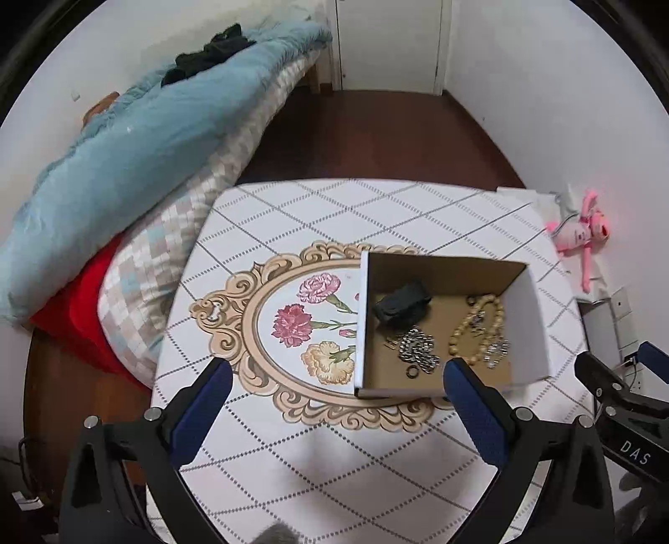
Compute the norm of the vector from the open cardboard box at pixel (443, 268) to the table at pixel (335, 451). Roughly is fine. Tell me briefly.
=> Approximately 20 cm.
Based on this photo, what's the distance between the bed at pixel (138, 137) and the surface at (419, 208)? Roughly is fine. Tell me briefly.
=> Approximately 46 cm.
Now find how far the surface at (439, 279) is from the surface at (134, 164). Roughly is fine. Tell me briefly.
=> About 45 cm, straight-line.
From where the camera sits, does the open cardboard box at pixel (443, 268) lie nearer than the surface at (288, 173)? Write 1 for yes and 0 for no.
=> 1
